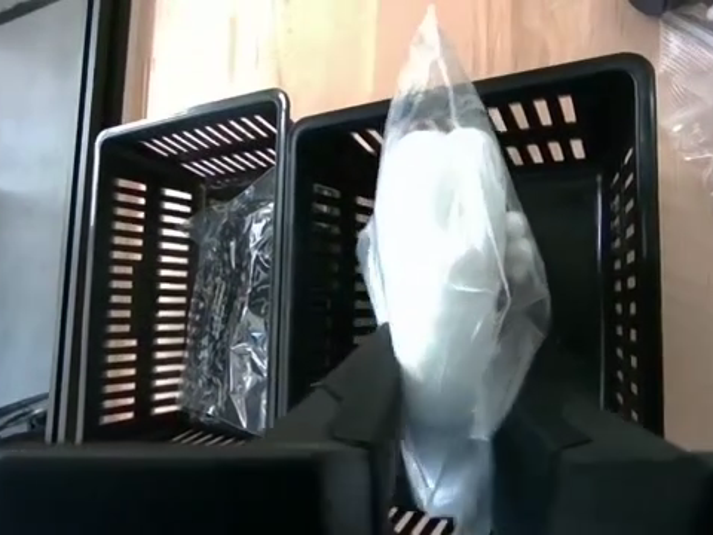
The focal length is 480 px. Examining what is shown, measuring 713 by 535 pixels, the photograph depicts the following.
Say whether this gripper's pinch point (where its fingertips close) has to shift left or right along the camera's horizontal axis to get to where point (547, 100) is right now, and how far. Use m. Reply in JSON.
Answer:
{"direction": "right", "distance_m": 0.036}

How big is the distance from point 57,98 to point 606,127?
2453 mm

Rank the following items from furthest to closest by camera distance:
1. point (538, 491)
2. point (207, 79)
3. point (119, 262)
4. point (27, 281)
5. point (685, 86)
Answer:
point (27, 281), point (207, 79), point (119, 262), point (685, 86), point (538, 491)

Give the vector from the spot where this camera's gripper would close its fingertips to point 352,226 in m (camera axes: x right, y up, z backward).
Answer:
(-0.018, 0.036, -0.079)

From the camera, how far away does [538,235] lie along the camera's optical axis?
6.65 inches

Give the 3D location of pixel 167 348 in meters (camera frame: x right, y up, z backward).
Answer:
(-0.095, -0.041, -0.247)

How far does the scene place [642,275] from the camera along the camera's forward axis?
0.352 feet

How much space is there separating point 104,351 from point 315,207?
0.131 metres

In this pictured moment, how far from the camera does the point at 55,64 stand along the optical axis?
6.982ft

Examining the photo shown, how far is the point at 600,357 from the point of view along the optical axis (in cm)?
15.4

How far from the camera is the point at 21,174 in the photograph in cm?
216.1

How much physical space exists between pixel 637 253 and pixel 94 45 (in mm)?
328

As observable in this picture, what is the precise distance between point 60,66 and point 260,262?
243.7 centimetres

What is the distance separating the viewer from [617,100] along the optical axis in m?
0.123

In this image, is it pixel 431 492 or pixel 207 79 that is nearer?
pixel 431 492

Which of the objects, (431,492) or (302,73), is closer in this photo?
(431,492)

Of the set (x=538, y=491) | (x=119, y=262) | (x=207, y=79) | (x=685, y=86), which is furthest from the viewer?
(x=207, y=79)

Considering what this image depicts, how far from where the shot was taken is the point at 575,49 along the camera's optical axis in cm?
17.3

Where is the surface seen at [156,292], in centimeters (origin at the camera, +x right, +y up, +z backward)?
(-9.9, -1.2, -24.5)

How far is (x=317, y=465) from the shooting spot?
3.4 cm

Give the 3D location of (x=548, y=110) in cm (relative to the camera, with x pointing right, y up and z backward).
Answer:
(5.5, 4.4, -13.3)

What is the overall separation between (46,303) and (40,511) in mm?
2257

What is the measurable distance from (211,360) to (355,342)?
0.068 m

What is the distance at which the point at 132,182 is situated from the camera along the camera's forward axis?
0.778ft

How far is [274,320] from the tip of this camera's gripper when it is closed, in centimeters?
7.1

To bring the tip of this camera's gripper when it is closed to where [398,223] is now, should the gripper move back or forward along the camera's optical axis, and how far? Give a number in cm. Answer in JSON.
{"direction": "back", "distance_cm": 2.2}

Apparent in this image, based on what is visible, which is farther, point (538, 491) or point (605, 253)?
point (605, 253)
